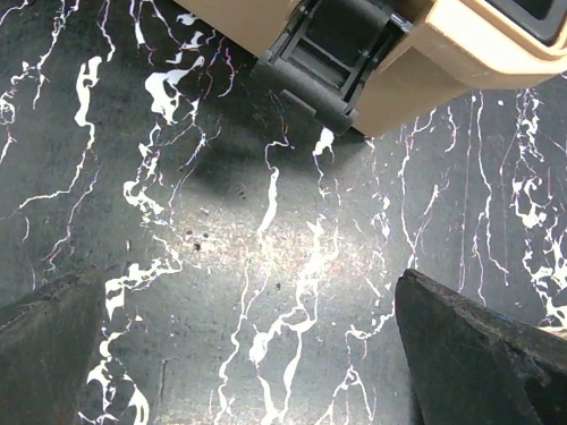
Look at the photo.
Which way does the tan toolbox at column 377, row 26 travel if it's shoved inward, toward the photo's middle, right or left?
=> left
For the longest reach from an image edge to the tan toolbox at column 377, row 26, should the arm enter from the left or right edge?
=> left
